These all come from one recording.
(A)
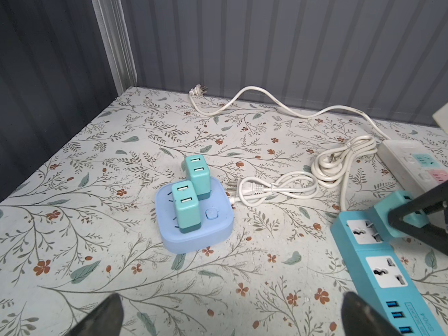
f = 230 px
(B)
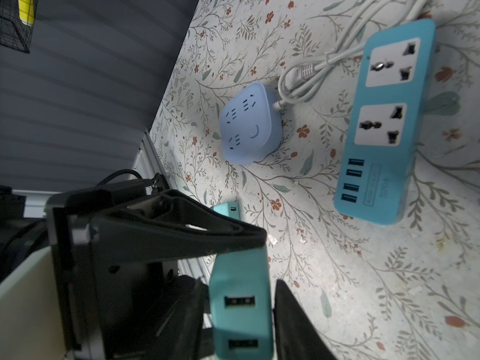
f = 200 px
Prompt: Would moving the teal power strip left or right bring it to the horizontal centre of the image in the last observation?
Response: Left.

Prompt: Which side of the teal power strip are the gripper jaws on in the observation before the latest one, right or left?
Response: Left.

